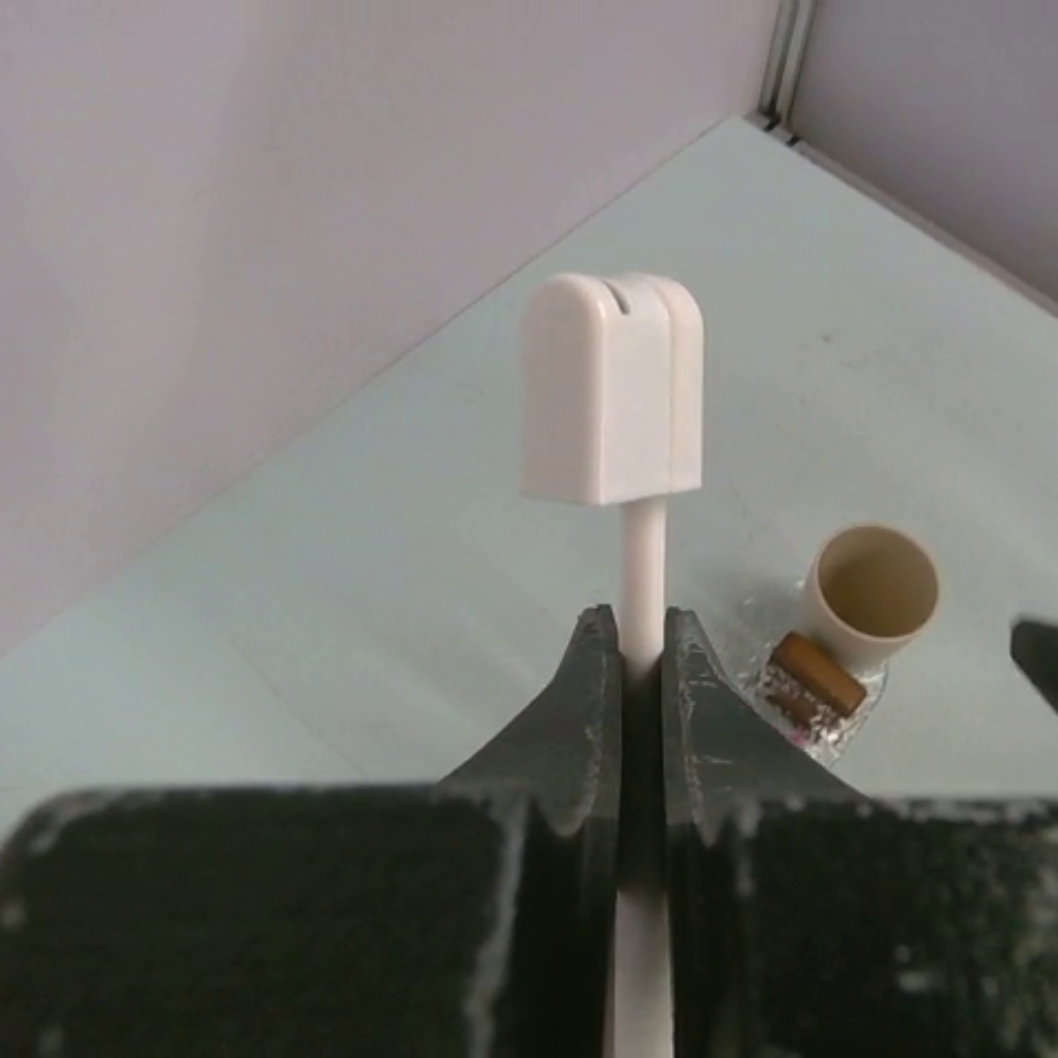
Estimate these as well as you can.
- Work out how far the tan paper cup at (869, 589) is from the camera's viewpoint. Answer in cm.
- Its depth is about 55.3 cm.
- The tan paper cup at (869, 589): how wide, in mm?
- roughly 85 mm
